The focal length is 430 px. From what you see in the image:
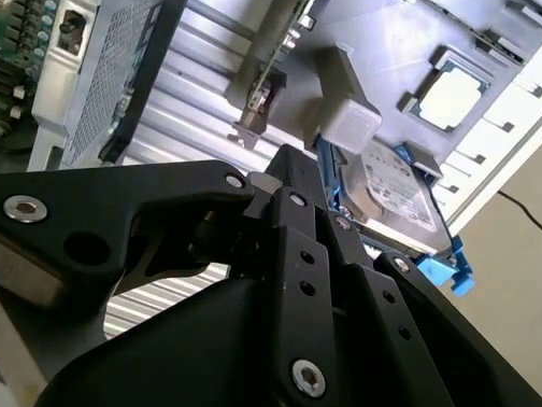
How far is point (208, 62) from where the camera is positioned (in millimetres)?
369

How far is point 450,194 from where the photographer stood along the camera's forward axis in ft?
1.444

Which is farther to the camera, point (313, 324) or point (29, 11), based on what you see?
point (29, 11)

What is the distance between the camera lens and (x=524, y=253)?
1.640 metres

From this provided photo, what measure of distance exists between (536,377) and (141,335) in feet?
8.342

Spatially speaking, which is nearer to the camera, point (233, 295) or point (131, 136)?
point (233, 295)

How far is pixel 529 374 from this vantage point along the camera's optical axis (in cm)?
206.1

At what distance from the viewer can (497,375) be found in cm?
8.7

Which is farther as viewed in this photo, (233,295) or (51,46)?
(51,46)

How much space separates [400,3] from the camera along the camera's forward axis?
33.2 centimetres

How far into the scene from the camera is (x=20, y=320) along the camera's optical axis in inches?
2.57

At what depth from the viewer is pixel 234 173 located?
0.119 meters

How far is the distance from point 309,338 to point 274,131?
1.137 ft

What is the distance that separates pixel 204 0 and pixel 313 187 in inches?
10.51

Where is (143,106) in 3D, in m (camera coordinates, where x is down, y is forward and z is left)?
(-0.086, 0.373, 0.112)

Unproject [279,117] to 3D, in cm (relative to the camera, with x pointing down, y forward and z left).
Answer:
(-7.9, 39.0, -0.7)

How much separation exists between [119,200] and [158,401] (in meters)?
0.040
